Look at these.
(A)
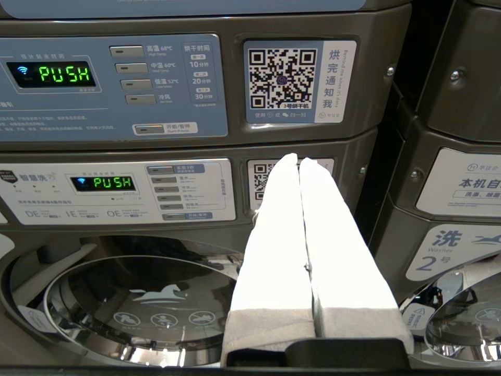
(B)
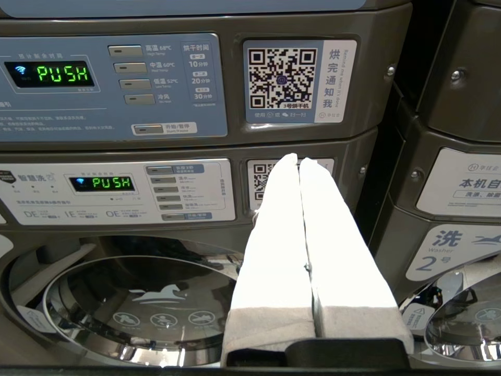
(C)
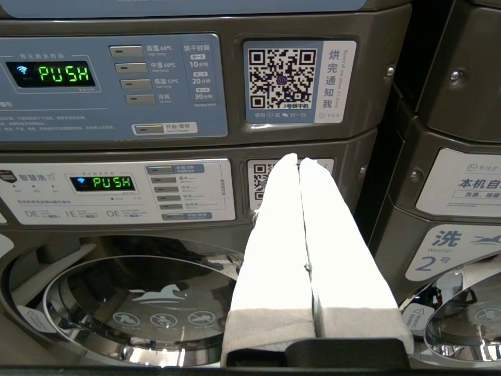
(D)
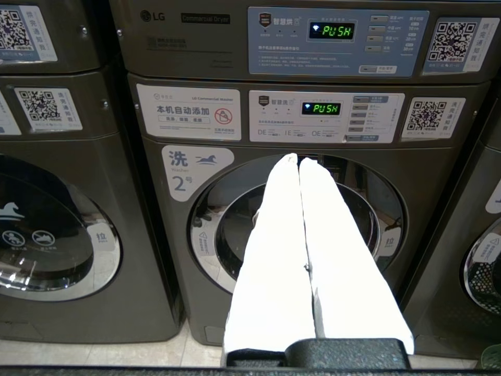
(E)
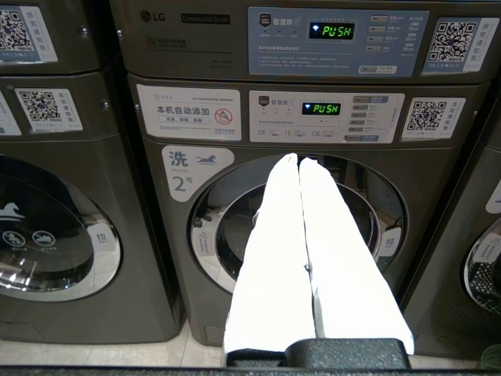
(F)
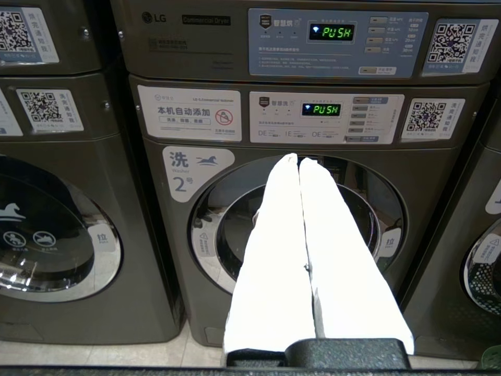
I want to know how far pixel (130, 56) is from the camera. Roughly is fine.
602 mm
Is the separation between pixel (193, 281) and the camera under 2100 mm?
yes
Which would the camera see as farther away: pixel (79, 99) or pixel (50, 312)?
pixel (50, 312)
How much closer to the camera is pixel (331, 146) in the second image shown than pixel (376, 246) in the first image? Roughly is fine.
183 mm
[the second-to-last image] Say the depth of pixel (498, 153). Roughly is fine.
670 mm
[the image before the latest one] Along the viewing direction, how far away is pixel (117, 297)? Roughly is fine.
1058 mm
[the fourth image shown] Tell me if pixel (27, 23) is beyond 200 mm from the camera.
yes
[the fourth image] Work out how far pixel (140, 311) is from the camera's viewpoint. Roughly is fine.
1113 mm
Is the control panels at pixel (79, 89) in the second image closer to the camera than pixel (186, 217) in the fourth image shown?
yes
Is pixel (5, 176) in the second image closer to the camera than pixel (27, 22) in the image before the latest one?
yes
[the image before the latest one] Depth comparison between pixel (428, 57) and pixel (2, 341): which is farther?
pixel (2, 341)
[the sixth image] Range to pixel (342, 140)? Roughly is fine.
666 mm
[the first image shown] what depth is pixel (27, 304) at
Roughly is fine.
643 mm
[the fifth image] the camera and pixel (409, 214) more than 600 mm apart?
yes
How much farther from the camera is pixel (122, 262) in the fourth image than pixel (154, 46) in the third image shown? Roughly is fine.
669 mm
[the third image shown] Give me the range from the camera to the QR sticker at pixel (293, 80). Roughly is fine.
320 mm
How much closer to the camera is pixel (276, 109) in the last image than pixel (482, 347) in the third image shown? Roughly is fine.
115 mm
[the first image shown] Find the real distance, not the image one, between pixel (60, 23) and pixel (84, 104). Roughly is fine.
72 mm
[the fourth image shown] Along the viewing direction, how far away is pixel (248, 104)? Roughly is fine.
626 mm
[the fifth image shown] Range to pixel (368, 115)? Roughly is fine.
628 mm
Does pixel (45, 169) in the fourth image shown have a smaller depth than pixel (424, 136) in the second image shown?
no
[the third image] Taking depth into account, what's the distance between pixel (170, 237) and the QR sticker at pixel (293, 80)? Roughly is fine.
295 mm
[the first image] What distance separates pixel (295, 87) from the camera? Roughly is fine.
325 mm
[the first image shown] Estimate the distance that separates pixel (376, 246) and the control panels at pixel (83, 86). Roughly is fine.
469 mm
